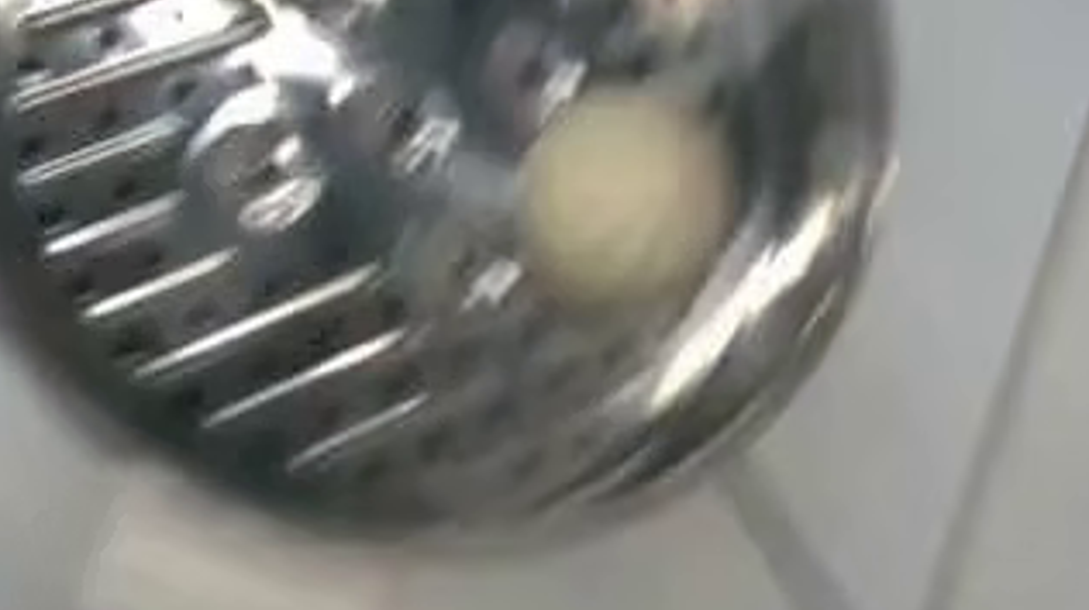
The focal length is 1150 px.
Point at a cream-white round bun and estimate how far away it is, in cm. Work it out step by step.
Location: (625, 167)
Opposite edges: (627, 87), (627, 301)
Span in pixels = 301 − 87 = 214 px
True span ≈ 7.6 cm
Distance from the camera = focal length × true span / span in pixels = 1150 × 7.6 / 214 = 40.8 cm
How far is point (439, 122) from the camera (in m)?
0.40
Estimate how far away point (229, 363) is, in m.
0.37
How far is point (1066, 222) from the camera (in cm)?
62.5
